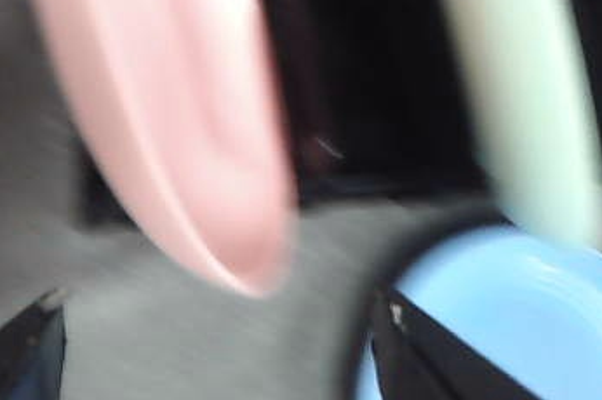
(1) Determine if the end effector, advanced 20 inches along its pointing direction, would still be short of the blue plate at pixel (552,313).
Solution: No.
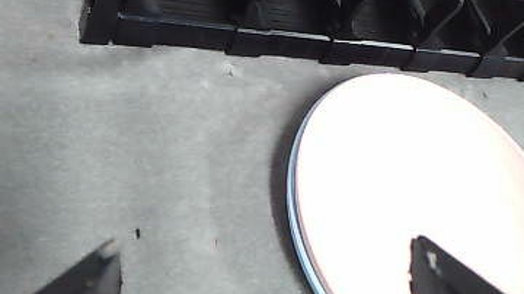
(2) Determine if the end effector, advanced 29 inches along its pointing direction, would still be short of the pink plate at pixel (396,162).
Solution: No.
